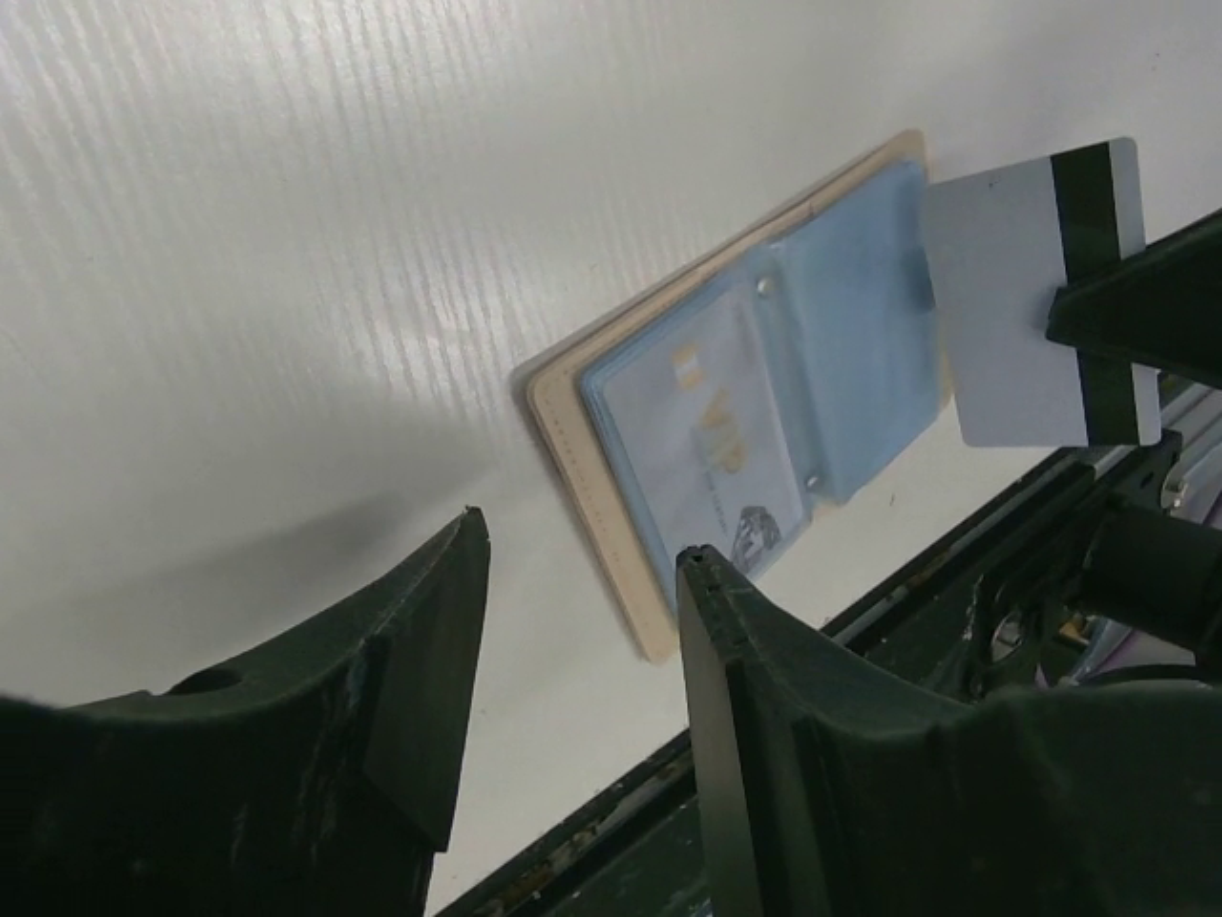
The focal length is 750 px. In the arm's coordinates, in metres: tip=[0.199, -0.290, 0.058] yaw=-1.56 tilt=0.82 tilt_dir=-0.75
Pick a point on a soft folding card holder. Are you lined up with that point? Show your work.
Soft folding card holder: at (760, 400)
Going straight down, the gripper lands at: (485, 501)
Error right in the image ≈ 0.088 m
Error up in the image ≈ 0.015 m
Image right, in the arm's axes = (cos(yaw), sin(yaw)) = (cos(-1.56), sin(-1.56)) = (0.011, -1.000)
Image up, in the arm's axes = (-sin(yaw), cos(yaw)) = (1.000, 0.011)
Move = error right × image right + error up × image up = 0.088 × (0.011, -1.000) + 0.015 × (1.000, 0.011) = (0.016, -0.088) m
Goal = tip + move = (0.199, -0.290) + (0.016, -0.088) = (0.215, -0.378) m
Length of the move = √(0.016² + (-0.088)²) = 0.089 m
Lined up (within 0.02 m)? 0.089 ≥ 0.02, so no
